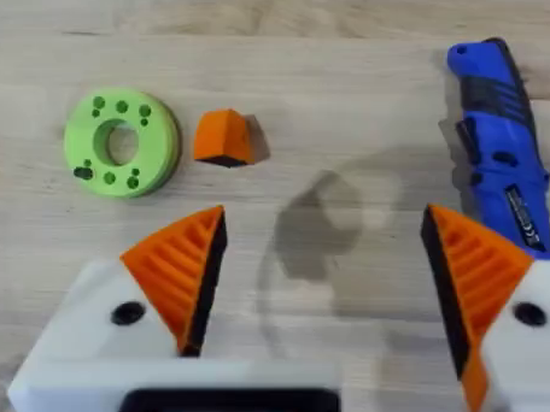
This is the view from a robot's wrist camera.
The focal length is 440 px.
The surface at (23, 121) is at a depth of 0.398 m.
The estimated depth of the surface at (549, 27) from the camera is 0.324 m.
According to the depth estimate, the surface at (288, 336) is 0.365 m from the camera.
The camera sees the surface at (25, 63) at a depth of 0.396 m.
